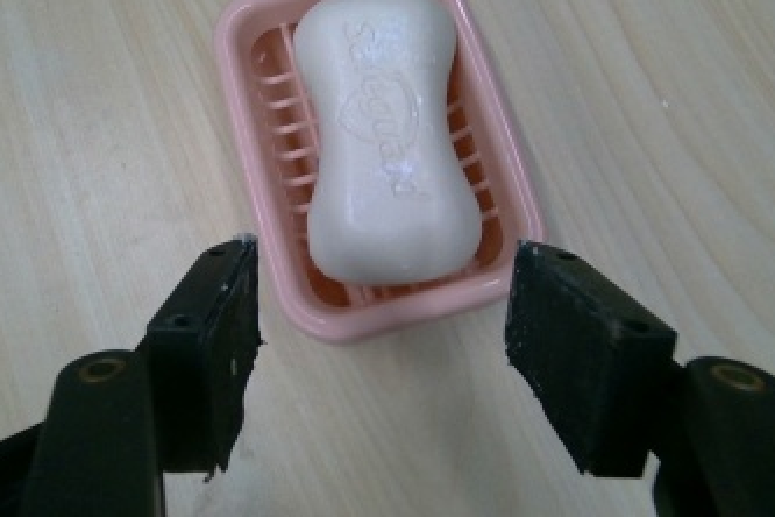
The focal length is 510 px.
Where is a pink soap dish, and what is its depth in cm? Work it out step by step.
Pixel: (340, 313)
Endpoints: (246, 180), (504, 107)
Size in pixels = sqrt((504 - 246)^2 + (180 - 107)^2) = 268 px
Physical size: about 8.4 cm
Distance from the camera = focal length * physical size / size in pixels = 510 * 8.4 / 268 = 16.0 cm
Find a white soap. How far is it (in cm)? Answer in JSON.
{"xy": [394, 222], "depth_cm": 13.8}
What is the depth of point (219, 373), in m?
0.073
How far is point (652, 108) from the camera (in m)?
0.187
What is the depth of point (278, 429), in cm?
17.7
